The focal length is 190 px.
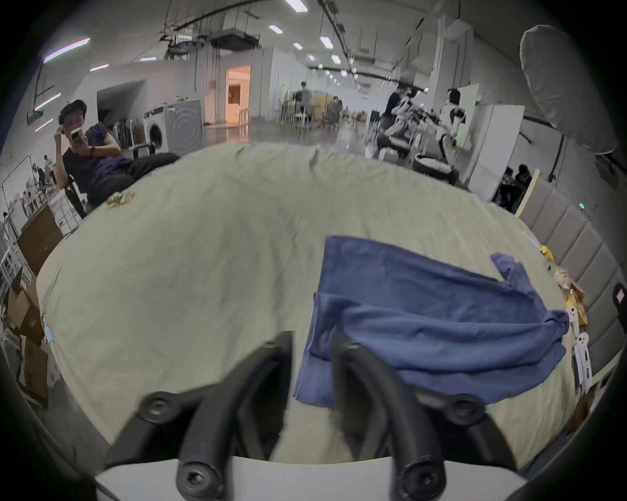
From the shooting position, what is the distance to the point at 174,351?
6.06 inches

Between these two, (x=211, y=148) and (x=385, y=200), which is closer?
(x=385, y=200)

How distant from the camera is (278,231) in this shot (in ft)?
1.067

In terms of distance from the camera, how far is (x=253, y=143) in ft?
2.812

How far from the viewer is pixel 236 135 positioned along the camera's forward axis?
12.082 feet

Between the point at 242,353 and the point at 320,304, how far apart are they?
10.5 centimetres

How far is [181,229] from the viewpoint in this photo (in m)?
0.303

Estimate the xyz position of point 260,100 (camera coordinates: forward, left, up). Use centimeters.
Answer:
(487.7, 175.1, 504.3)

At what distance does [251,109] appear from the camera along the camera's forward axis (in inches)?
201.49

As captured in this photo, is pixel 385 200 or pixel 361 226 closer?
pixel 361 226

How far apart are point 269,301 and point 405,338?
0.170m

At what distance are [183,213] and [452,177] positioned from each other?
307.4cm

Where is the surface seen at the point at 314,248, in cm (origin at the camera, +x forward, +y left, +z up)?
(30.2, -0.2, 0.3)

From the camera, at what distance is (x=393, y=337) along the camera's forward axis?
0.190m

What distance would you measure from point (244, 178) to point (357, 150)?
3517mm

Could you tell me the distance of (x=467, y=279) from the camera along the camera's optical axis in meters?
0.276

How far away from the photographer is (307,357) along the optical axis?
0.582 feet

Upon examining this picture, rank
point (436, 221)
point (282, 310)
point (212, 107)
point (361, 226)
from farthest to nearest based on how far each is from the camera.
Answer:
point (212, 107), point (436, 221), point (361, 226), point (282, 310)

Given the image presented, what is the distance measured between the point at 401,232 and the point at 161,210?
21.47 inches

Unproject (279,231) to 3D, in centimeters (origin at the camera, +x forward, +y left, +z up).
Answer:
(32.6, 5.9, 3.4)

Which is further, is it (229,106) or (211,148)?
(229,106)

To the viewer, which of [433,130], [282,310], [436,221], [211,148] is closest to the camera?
[282,310]

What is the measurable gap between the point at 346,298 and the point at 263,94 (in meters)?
7.111
